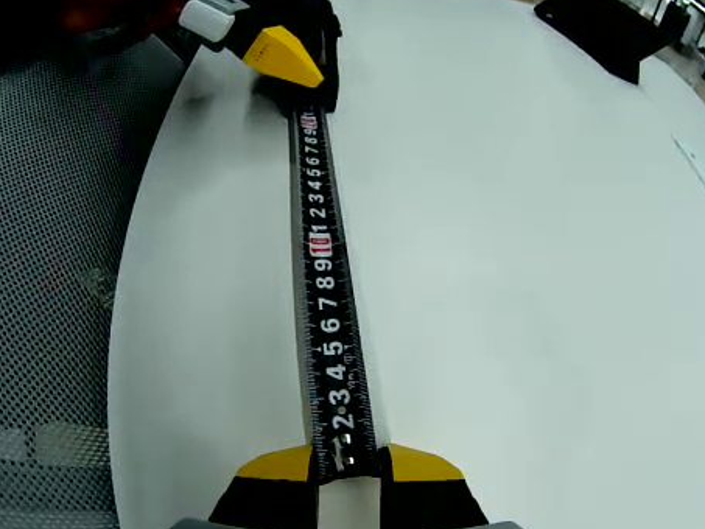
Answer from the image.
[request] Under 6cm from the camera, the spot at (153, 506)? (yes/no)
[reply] No
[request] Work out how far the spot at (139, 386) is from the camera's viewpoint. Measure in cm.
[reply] The spot at (139, 386) lies at roughly 13.0cm from the camera.
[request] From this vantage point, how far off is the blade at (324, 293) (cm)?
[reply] The blade at (324, 293) lies at roughly 13.9cm from the camera.
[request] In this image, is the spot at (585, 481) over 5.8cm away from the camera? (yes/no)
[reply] Yes
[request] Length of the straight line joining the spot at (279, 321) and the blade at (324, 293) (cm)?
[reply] The 3D distance between the spot at (279, 321) and the blade at (324, 293) comes to 2.6cm.
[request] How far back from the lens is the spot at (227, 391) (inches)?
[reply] From where the picture was taken, the spot at (227, 391) is about 5.1in away.
